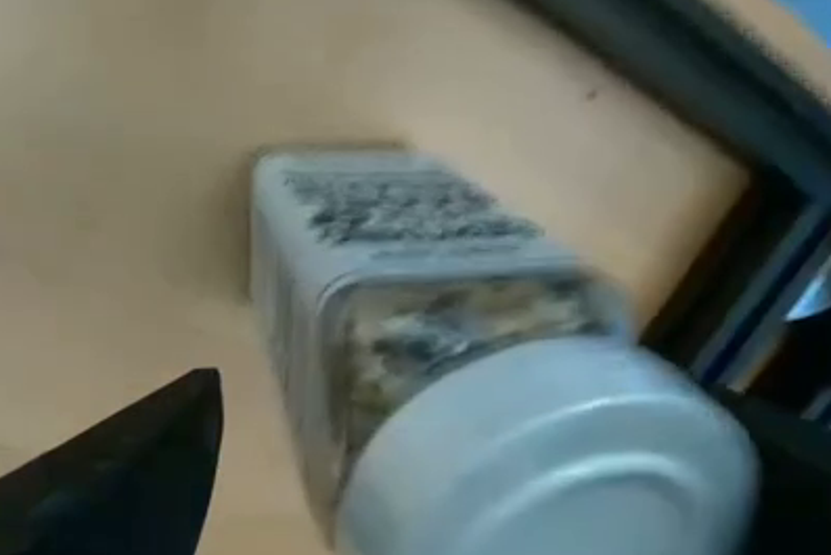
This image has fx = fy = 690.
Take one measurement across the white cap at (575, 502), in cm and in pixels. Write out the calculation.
Physical span ~ 4.8 cm
Endpoints: (342, 502), (752, 502)
Span in the image = 752 - 342 = 410 px
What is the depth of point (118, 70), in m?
0.143
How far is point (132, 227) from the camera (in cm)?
15.7
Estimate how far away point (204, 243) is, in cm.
16.3
